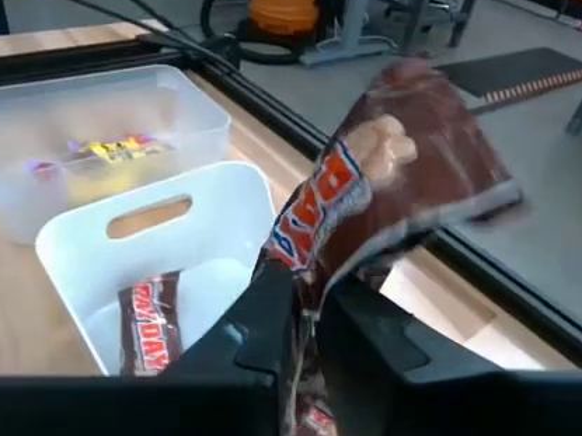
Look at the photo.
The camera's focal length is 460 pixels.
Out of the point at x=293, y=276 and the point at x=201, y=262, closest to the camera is the point at x=293, y=276.
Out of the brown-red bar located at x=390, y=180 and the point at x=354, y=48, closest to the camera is the brown-red bar located at x=390, y=180.
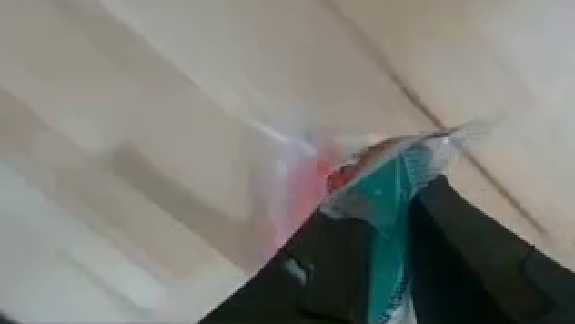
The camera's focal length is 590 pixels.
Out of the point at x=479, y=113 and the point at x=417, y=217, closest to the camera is the point at x=417, y=217.
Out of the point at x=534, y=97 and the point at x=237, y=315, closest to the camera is the point at x=237, y=315.
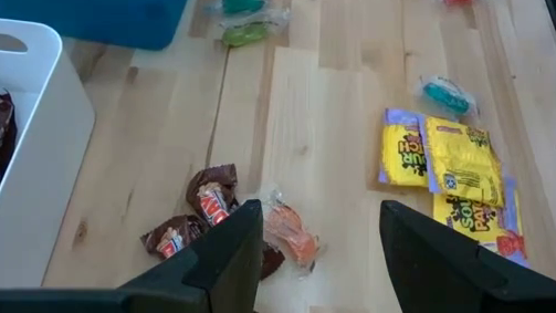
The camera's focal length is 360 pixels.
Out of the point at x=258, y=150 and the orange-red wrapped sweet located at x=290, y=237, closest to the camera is the orange-red wrapped sweet located at x=290, y=237.
